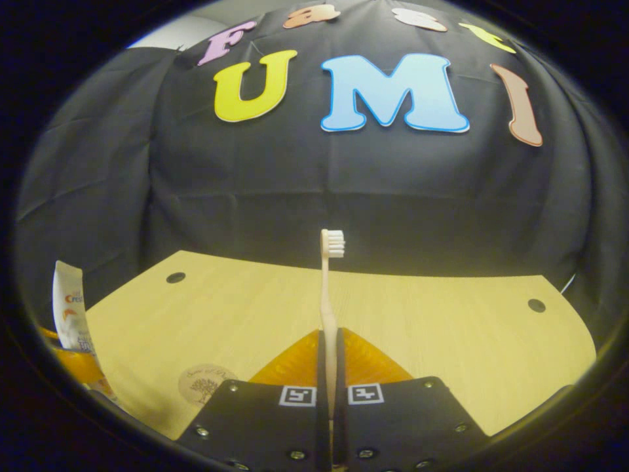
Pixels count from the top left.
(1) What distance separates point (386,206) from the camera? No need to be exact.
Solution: 19 in.
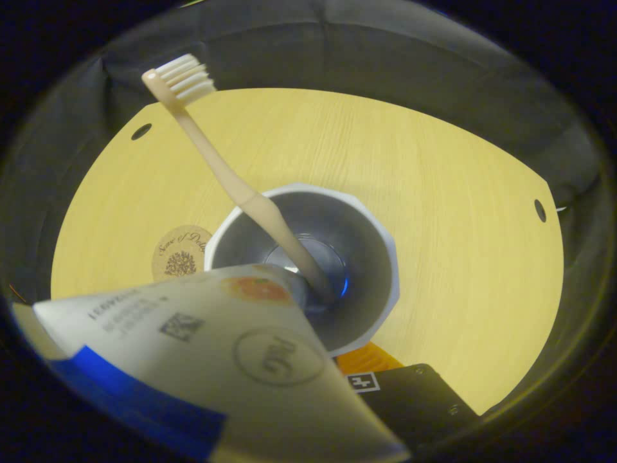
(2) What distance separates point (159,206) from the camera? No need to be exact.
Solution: 8 in.
